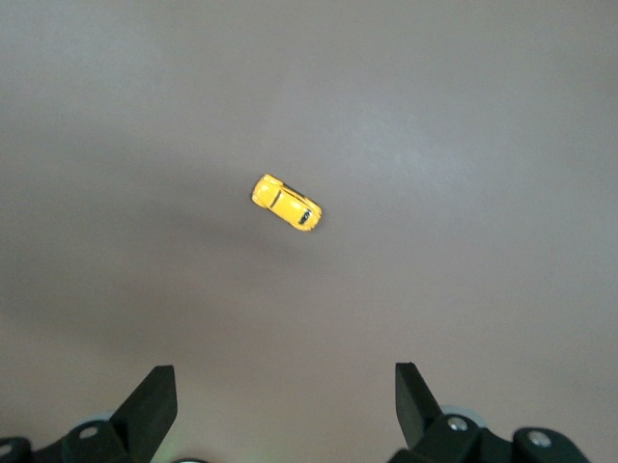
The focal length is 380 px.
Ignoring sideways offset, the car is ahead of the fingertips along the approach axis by 0.38 metres.
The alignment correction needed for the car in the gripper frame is 0.02 metres left and 0.06 metres up.
